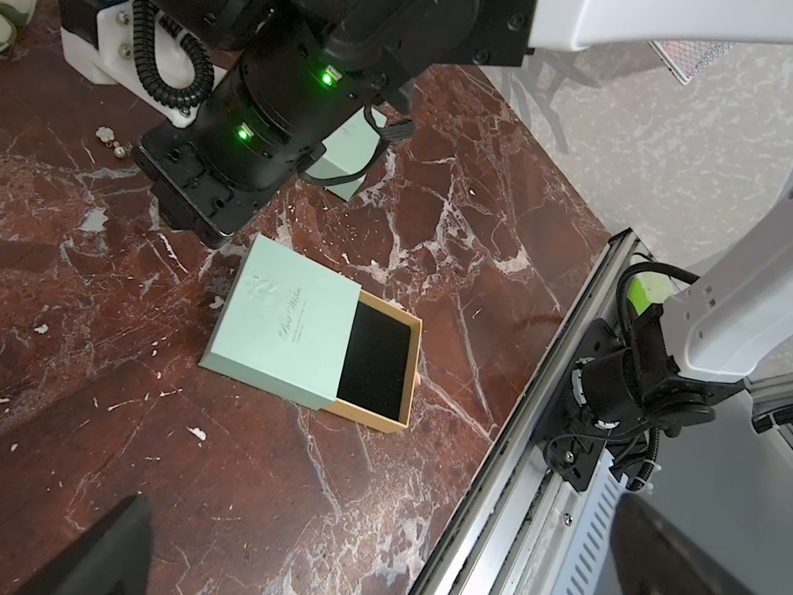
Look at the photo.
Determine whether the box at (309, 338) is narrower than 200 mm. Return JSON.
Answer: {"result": true}
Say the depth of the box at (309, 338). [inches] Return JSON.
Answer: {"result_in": 13.1}
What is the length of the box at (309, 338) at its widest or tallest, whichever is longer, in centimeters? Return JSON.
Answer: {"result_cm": 16.3}
